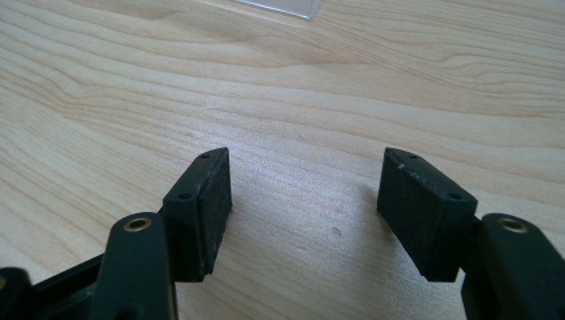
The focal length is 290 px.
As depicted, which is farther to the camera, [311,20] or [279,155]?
[311,20]

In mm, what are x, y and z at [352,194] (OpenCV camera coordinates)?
(28, 13, 113)

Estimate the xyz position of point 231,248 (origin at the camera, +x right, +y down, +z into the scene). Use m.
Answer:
(-0.018, 0.032, 0.103)

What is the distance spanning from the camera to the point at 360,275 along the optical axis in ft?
0.32

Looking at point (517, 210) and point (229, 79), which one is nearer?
point (517, 210)

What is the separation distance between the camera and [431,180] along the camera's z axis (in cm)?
7.5

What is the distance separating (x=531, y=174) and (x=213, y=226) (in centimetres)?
12.6

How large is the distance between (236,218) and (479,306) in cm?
7.6

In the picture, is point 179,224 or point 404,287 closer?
point 179,224

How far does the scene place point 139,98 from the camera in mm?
137

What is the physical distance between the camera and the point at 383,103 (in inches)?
5.29

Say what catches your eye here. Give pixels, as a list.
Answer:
- clear rack (287, 6)

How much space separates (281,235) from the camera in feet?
0.35

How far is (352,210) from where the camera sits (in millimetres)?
110

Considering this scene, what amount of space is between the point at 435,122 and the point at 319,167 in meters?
0.06

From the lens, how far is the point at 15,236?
10.7 cm

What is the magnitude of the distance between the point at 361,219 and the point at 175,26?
14.2 cm

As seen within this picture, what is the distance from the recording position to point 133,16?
0.17m
